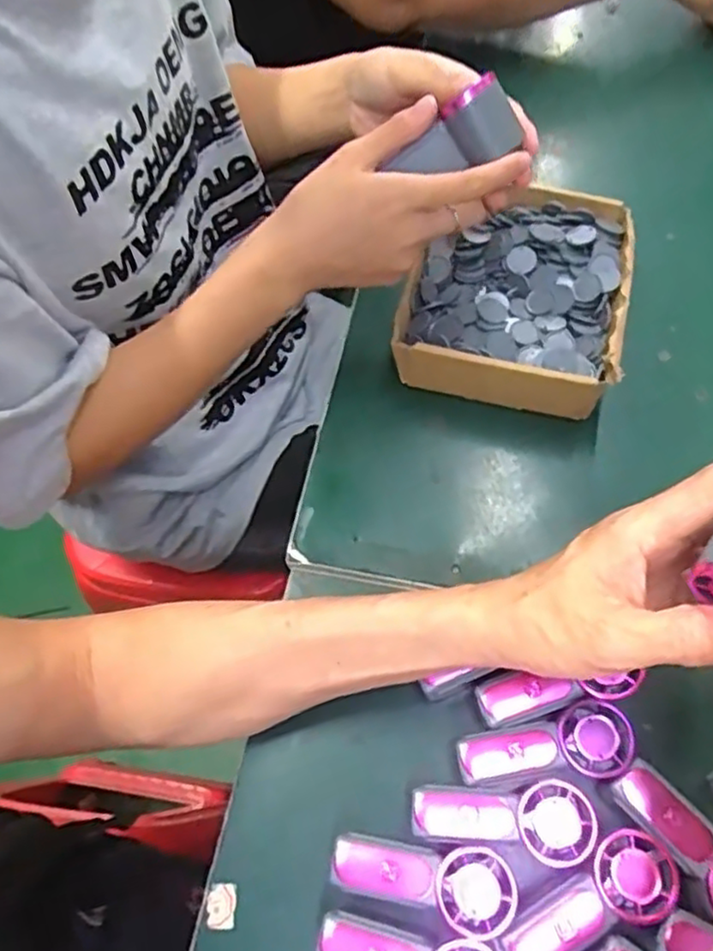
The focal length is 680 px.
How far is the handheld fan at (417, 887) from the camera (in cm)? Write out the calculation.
Edge pixels: (335, 843), (517, 904)
True size ≈ 9.7 cm
Size in pixels = √((517 - 335)² + (904 - 843)²) = 192 px
Distance from the camera = focal length · true size / size in pixels = 680 · 9.7 / 192 = 34.4 cm
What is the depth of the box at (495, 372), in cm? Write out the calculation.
Edge pixels: (398, 302), (630, 302)
True size ≈ 17.5 cm
Size in pixels = 630 - 398 = 232 px
Distance from the camera = focal length · true size / size in pixels = 680 · 17.5 / 232 = 51.3 cm
